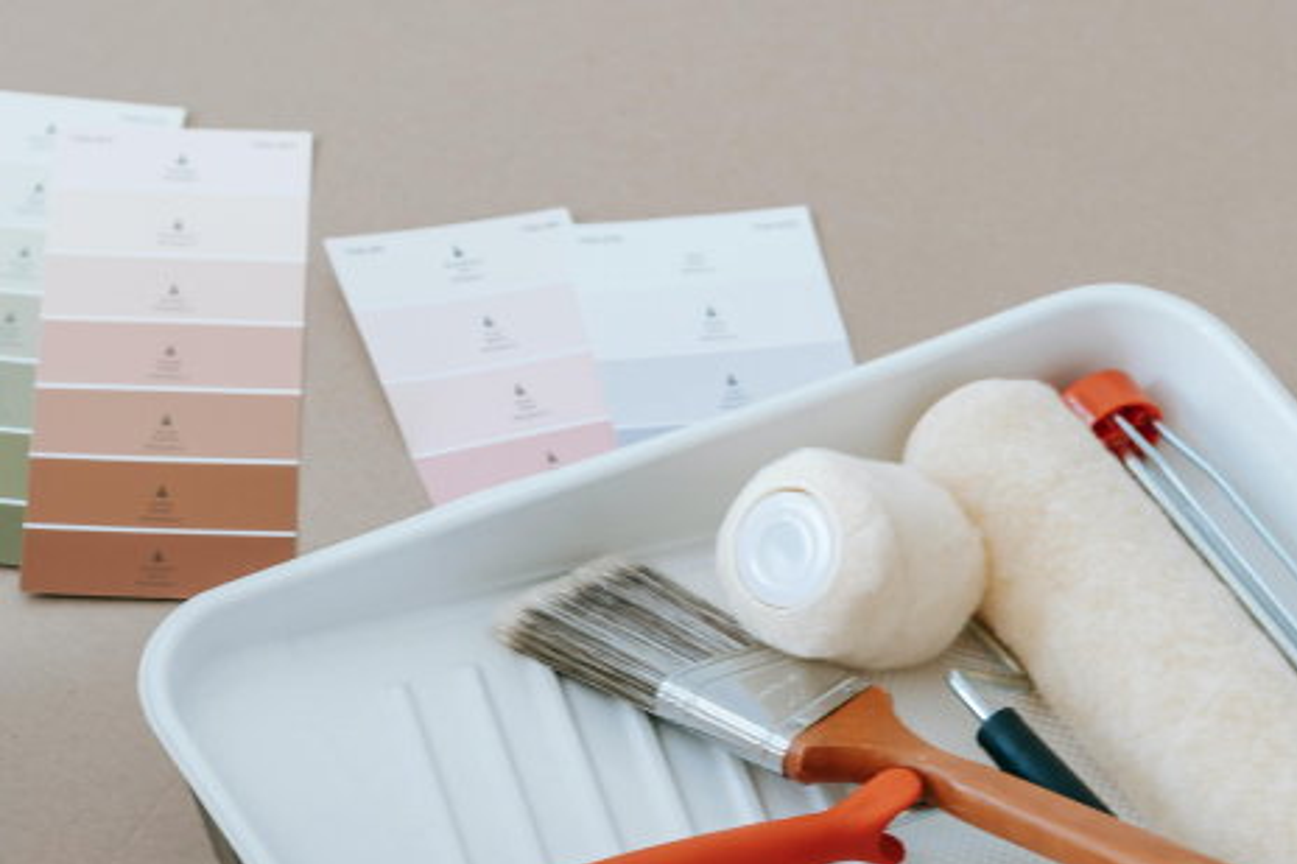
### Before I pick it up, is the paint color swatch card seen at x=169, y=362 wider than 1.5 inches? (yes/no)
Yes

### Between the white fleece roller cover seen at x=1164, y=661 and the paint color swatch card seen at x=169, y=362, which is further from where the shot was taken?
The paint color swatch card

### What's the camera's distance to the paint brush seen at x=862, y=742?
~45.3 inches

